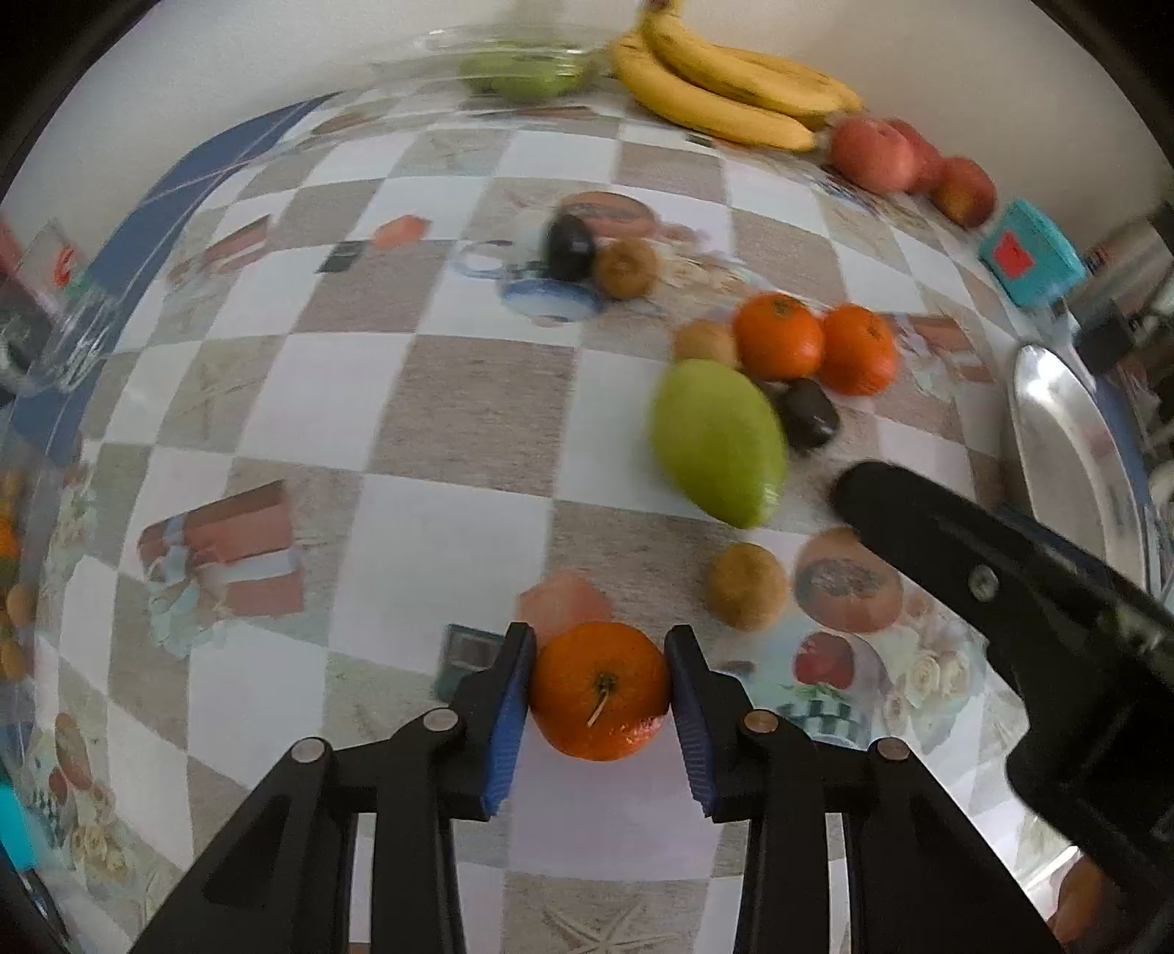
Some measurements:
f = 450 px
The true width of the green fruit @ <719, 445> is 1.9 inches.
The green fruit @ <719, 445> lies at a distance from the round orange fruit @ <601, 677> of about 2.7 inches.
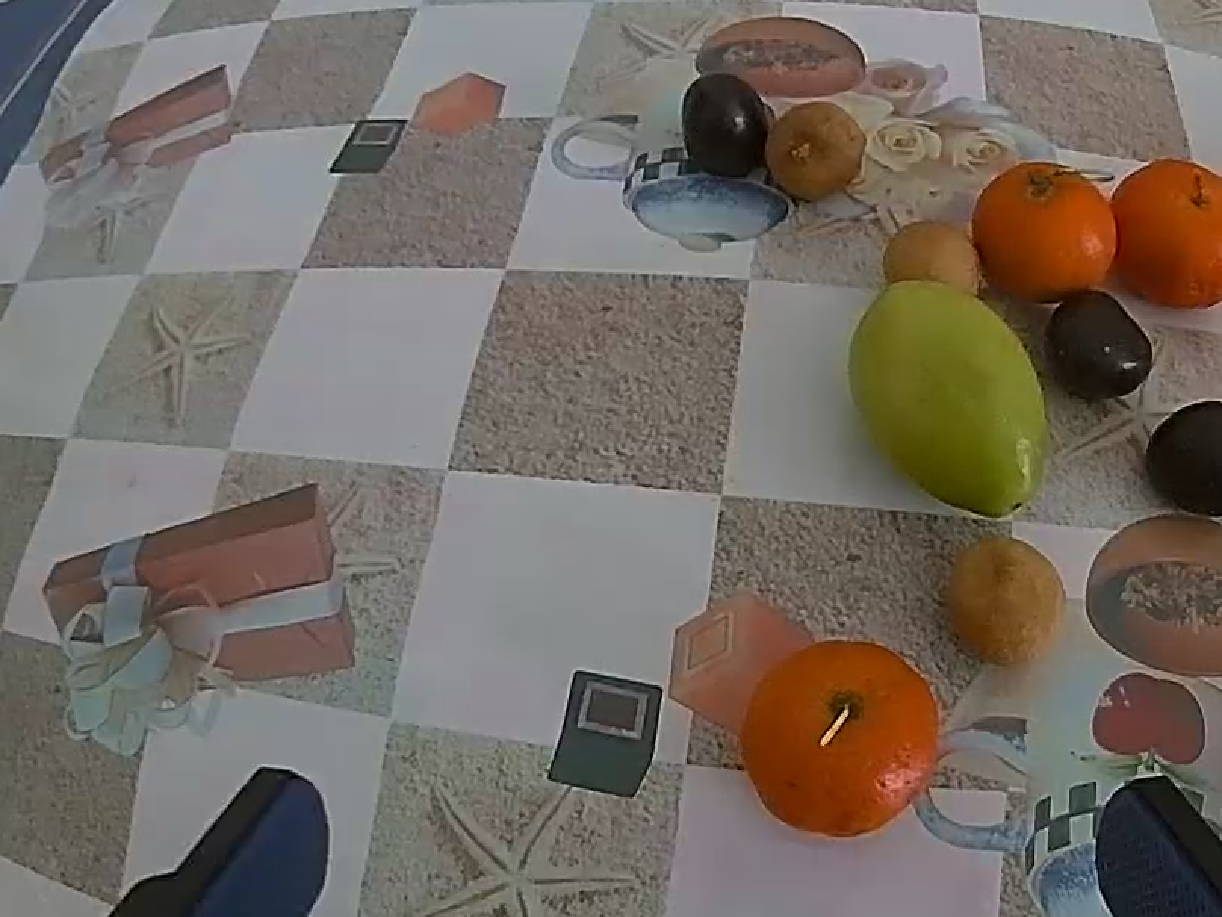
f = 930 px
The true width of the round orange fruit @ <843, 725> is 1.4 inches.
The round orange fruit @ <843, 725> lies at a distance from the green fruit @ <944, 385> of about 2.8 inches.
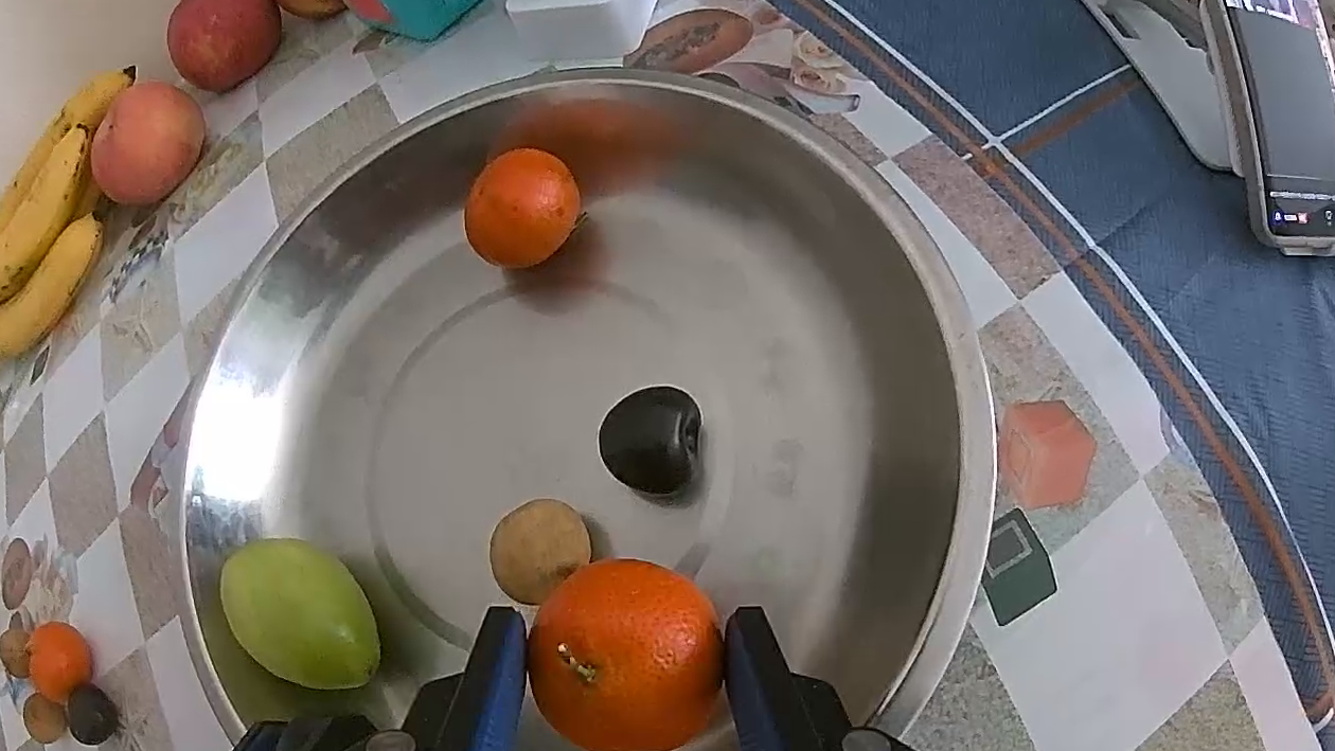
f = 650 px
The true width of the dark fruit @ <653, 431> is 1.0 inches.
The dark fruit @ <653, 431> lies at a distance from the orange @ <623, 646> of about 2.3 inches.
